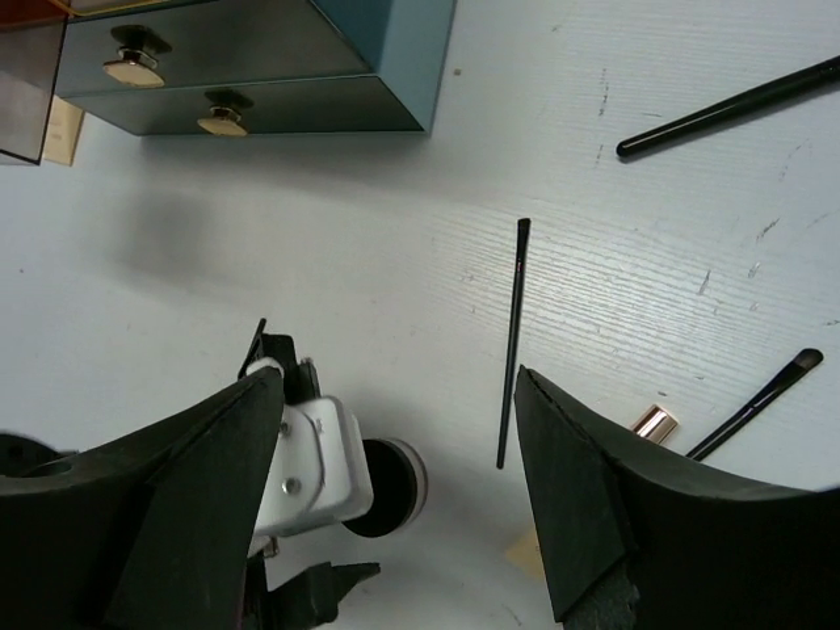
<question>How far ahead along the tool axis is the black brush @ x=735, y=112 from the TCP, in millimetres? Leave out the unit.</question>
<answer>200</answer>
<question>Please tell me the depth of the thin black stick @ x=512, y=341 as seen from the camera. (Unit: millimetres) Leave out the unit.</question>
<answer>334</answer>
<question>Could you estimate how far the jar @ x=393, y=486 is from the fingertips of the gripper, in millimetres? Leave out the unit.</question>
<answer>200</answer>
<question>The thin black stick @ x=512, y=341 — left of the gripper or not? (Y/N)</question>
<answer>N</answer>
<question>lateral offset of the black brush @ x=735, y=112 from the gripper fingers, in millimetres?</question>
<answer>right 188</answer>
